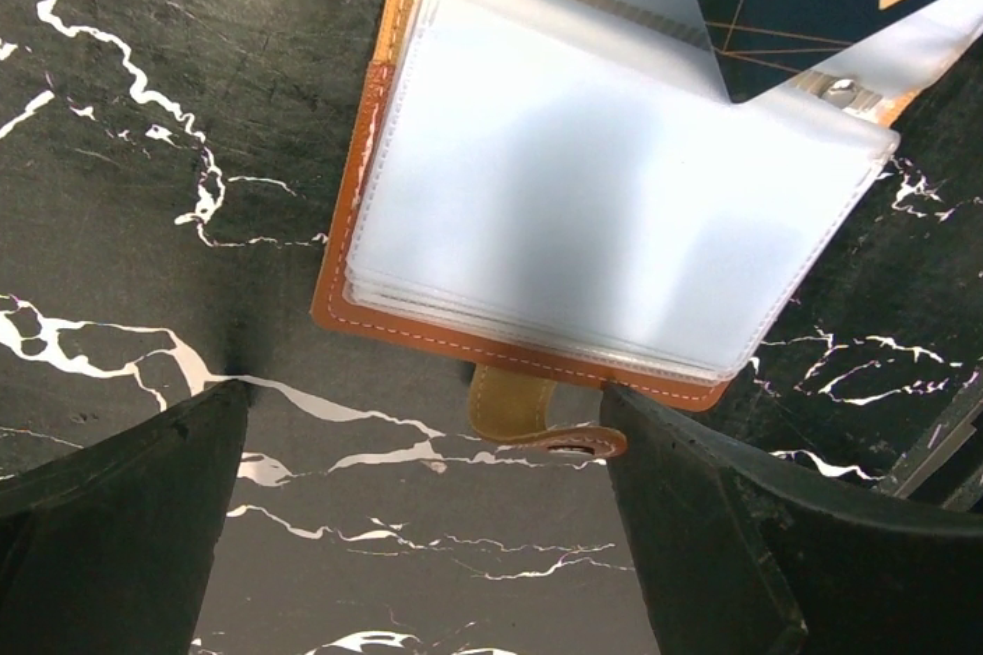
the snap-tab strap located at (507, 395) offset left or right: right 2.1 cm
